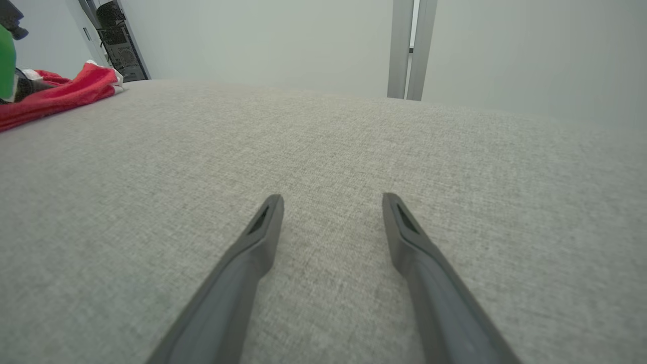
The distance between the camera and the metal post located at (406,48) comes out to 0.505 metres.
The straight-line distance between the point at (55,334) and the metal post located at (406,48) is 0.597 metres.
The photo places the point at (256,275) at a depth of 0.079 metres.
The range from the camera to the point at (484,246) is 0.096 metres.
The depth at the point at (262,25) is 0.634 metres.
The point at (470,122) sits 0.185 metres from the camera.
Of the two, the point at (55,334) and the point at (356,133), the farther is the point at (356,133).
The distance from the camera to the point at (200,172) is 0.149 metres.
